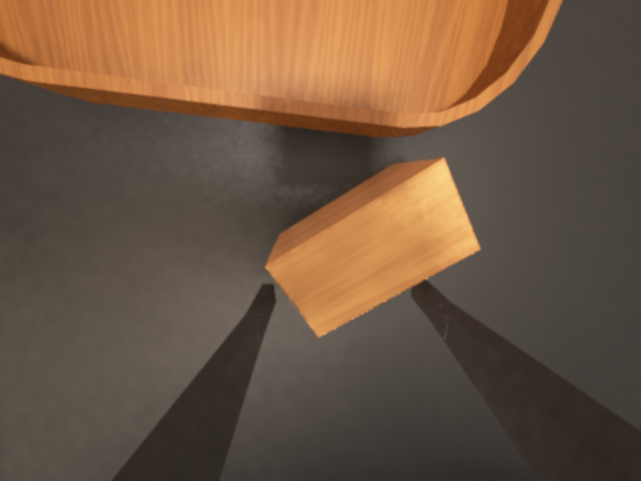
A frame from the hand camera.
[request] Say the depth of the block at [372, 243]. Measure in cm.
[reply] 9 cm
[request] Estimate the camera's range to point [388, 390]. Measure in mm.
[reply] 179 mm
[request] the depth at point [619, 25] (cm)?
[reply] 11 cm
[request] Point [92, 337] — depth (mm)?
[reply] 150 mm
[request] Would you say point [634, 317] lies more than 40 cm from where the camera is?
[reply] no
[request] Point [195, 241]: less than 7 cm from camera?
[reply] no
